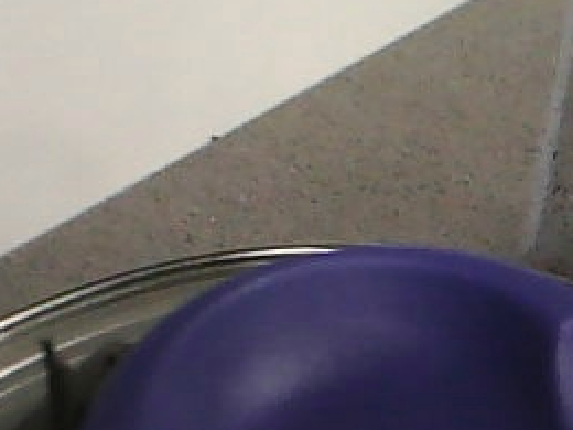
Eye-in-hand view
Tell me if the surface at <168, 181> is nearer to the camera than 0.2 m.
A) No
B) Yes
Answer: A) No
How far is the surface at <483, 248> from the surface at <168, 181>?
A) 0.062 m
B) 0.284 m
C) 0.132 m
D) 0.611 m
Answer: C) 0.132 m
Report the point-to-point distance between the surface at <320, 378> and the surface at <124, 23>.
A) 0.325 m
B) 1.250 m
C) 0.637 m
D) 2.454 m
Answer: A) 0.325 m
